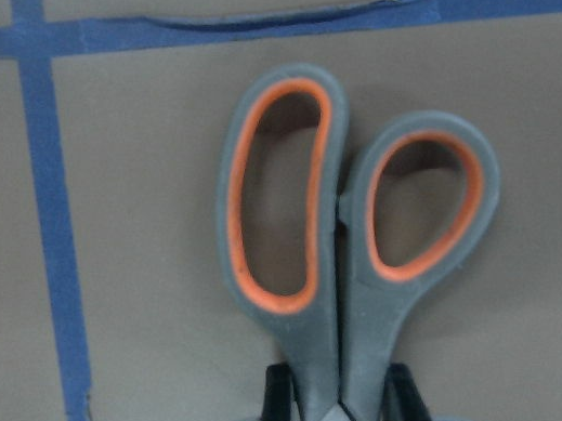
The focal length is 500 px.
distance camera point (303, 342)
14.3 centimetres

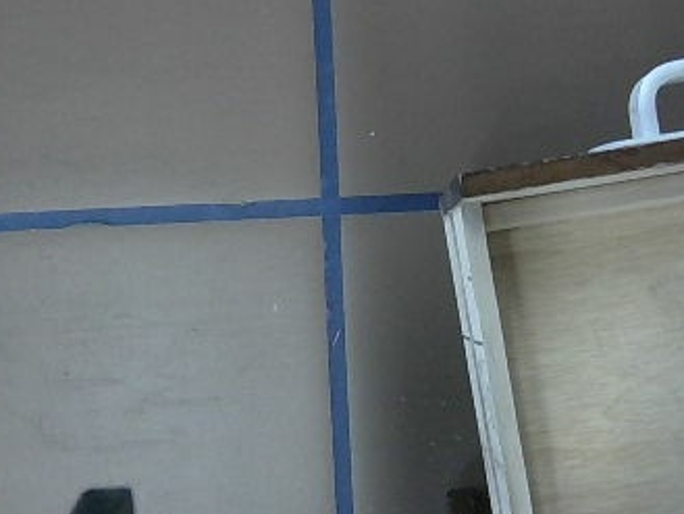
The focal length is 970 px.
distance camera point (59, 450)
54.7 centimetres

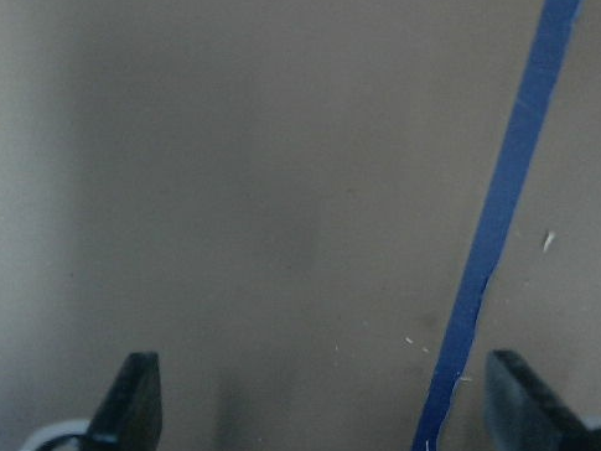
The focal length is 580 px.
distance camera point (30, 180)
17.8 centimetres

